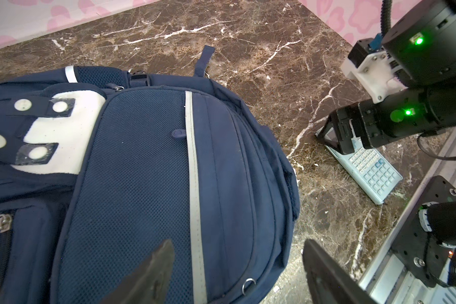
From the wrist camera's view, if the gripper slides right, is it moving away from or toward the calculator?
toward
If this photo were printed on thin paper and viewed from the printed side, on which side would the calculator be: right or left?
right
